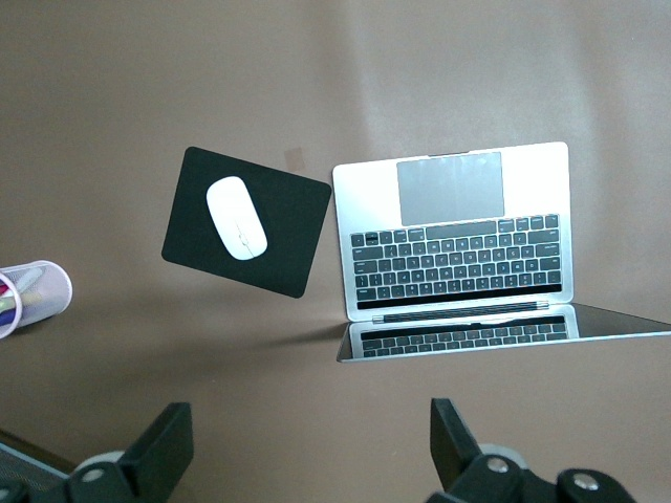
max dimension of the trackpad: 0.132 meters
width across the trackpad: 0.082 meters
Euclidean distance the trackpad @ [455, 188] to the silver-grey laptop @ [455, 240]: 0.068 meters
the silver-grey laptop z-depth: 0.533 meters
